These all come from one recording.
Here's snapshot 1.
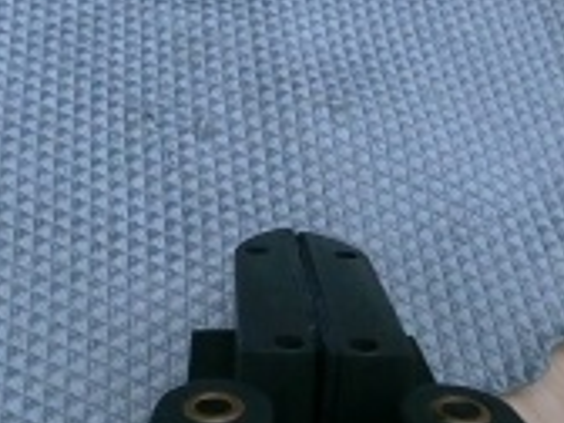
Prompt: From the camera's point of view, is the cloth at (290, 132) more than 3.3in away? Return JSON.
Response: {"value": true}

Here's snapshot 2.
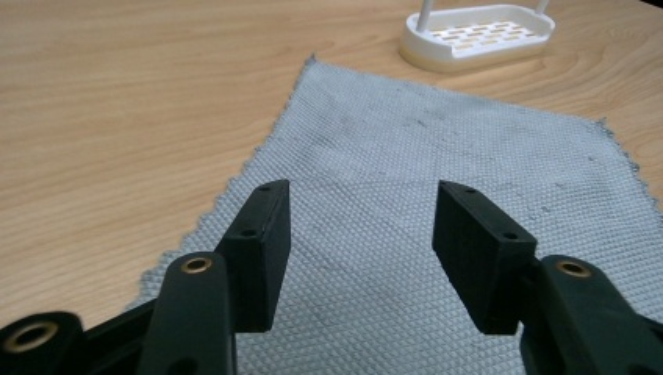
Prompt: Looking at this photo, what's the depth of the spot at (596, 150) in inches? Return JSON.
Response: {"value_in": 9.3}

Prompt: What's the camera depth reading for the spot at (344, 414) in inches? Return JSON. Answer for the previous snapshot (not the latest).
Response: {"value_in": 3.0}

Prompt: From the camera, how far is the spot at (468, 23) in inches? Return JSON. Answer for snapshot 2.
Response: {"value_in": 13.5}

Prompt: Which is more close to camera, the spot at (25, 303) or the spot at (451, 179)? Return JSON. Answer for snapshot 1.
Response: {"value": "spot at (25, 303)"}

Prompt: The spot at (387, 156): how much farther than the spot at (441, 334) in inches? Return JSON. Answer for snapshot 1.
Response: {"value_in": 0.8}

